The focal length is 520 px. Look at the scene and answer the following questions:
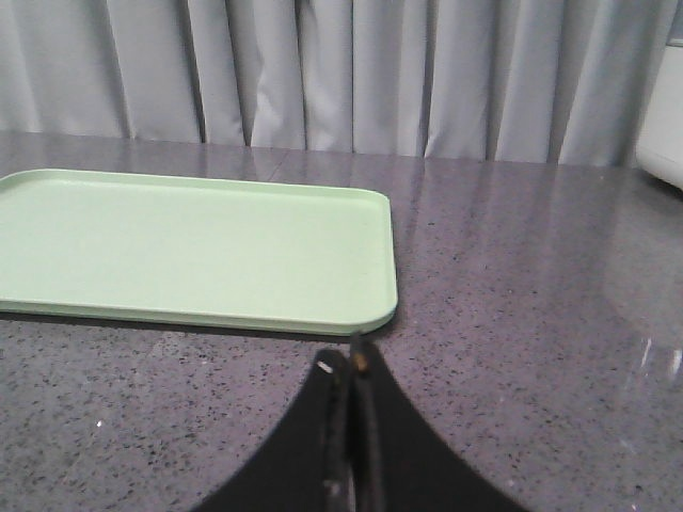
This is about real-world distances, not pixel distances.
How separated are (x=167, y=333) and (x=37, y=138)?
56.8 cm

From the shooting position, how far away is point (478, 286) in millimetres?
372

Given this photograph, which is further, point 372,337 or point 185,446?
point 372,337

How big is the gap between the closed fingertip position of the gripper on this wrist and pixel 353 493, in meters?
0.021

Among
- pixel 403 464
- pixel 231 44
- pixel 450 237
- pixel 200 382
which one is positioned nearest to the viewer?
pixel 403 464

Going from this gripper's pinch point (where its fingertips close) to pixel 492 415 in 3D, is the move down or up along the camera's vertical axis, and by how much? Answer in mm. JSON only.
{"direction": "down", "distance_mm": 49}

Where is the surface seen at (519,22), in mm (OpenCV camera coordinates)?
(224, -274, 657)

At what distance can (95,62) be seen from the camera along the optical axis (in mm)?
724

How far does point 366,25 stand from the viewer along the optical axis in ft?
2.182

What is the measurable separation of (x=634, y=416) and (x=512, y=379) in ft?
0.185

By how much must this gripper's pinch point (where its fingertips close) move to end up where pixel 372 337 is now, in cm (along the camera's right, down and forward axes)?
(1.7, 2.3, 18.9)

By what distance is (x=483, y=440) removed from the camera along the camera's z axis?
0.769ft

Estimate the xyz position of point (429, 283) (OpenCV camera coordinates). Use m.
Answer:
(0.065, 0.028, 0.374)

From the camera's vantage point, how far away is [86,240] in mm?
411

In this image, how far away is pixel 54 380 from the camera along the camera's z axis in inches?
10.22

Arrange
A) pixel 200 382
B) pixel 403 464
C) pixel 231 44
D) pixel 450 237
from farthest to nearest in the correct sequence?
pixel 231 44, pixel 450 237, pixel 200 382, pixel 403 464

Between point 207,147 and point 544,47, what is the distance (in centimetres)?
45.9

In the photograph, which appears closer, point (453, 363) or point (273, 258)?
point (453, 363)

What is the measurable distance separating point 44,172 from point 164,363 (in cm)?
36.2

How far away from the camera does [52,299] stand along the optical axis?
1.070 ft

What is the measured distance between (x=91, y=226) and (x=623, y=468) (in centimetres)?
40.2

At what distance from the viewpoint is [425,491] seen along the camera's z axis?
0.064 m

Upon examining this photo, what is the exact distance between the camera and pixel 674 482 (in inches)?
8.53

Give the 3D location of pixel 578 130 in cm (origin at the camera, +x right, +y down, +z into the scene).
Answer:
(32.3, -15.2, 71.1)

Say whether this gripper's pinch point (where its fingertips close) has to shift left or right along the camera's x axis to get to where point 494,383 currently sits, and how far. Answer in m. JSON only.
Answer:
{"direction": "right", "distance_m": 0.077}

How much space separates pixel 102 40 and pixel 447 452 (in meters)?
0.783

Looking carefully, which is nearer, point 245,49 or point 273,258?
point 273,258
